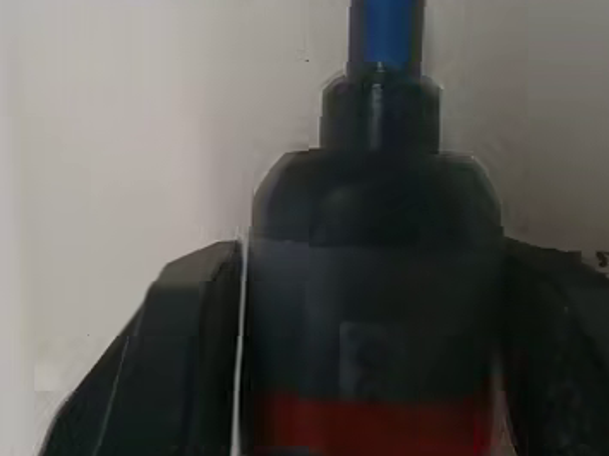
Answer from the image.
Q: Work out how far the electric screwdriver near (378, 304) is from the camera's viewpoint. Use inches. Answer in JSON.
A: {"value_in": 3.1}
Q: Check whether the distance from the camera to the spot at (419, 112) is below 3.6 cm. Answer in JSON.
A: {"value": false}
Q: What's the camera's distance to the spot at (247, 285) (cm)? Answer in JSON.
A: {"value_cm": 9.2}
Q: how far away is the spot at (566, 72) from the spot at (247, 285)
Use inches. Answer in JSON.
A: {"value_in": 2.2}
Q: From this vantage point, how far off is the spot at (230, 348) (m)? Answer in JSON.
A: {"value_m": 0.091}
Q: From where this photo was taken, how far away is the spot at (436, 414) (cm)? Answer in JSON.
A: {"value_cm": 8.0}
